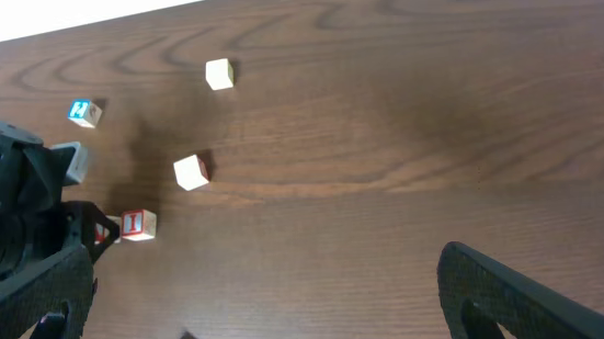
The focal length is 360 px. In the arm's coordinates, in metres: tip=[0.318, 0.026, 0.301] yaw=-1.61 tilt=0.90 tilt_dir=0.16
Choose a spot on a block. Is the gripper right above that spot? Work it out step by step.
Block: pixel (191, 171)
Spot straight below the gripper: (333, 302)
Offset right in the image ≈ -0.156 m
Offset up in the image ≈ 0.144 m
Image right, in the arm's axes = (cos(yaw), sin(yaw)) = (cos(-1.61), sin(-1.61)) = (-0.039, -0.999)
Image up, in the arm's axes = (-sin(yaw), cos(yaw)) = (0.999, -0.039)
Move = offset right × image right + offset up × image up = -0.156 × (-0.039, -0.999) + 0.144 × (0.999, -0.039) = (0.150, 0.150) m
Goal = tip + move = (0.318, 0.026) + (0.150, 0.150) = (0.468, 0.176) m
Length of the move = √(0.150² + 0.150²) = 0.212 m
Lined up (within 0.02 m)? 0.212 ≥ 0.02, so no
